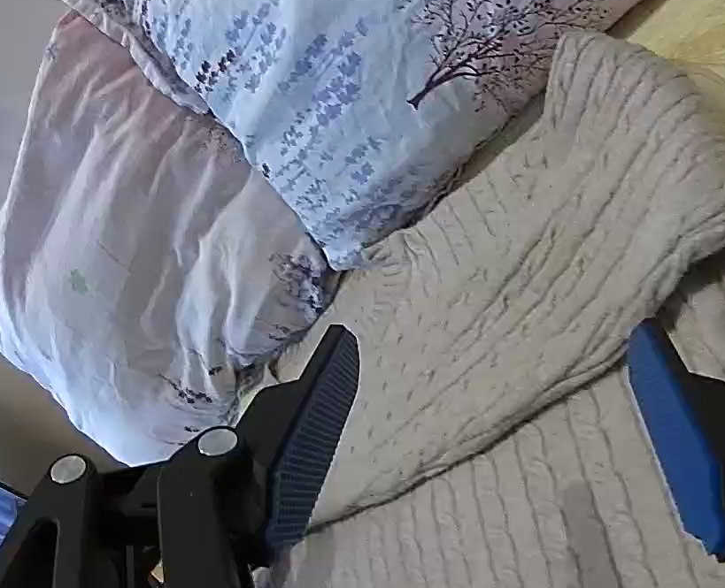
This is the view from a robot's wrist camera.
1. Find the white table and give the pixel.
This image doesn't seem to have a white table in it.
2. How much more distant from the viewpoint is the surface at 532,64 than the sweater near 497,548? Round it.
8cm
